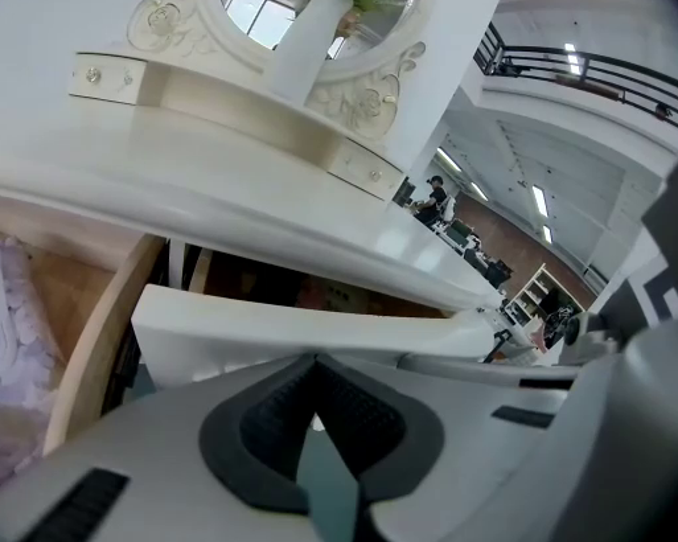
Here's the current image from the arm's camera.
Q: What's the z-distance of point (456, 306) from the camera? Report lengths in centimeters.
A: 20.5 cm
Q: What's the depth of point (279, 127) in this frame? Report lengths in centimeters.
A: 32.9 cm
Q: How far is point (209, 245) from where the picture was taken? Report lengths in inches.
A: 3.7 in
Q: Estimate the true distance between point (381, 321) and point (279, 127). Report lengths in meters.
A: 0.402 m
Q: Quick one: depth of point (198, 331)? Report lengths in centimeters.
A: 8.5 cm
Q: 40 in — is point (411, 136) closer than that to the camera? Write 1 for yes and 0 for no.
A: 1
